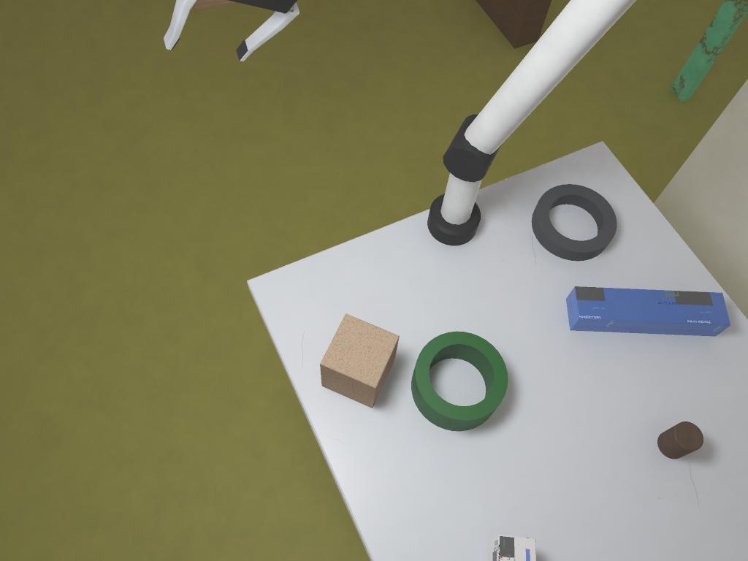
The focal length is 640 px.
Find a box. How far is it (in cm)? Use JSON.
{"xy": [646, 311], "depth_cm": 80.8}
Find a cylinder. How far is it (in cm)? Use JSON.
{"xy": [680, 440], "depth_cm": 72.5}
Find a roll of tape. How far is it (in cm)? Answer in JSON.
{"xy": [469, 353], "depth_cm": 78.4}
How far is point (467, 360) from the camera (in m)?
0.803
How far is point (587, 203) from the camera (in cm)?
91.0
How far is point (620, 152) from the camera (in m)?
2.081
